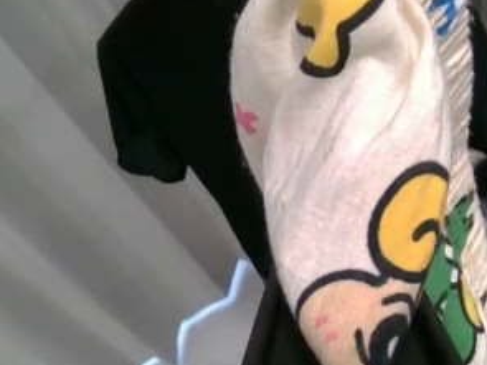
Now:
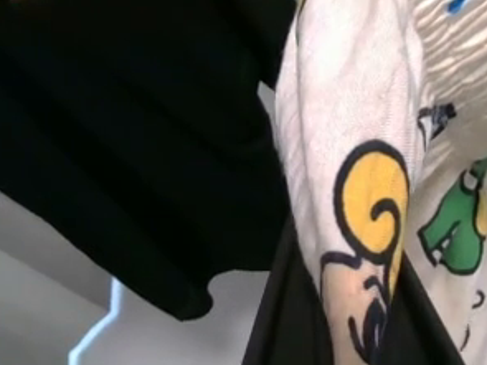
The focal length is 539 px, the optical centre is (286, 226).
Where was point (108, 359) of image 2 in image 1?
[209, 335]
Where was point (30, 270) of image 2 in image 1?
[170, 238]
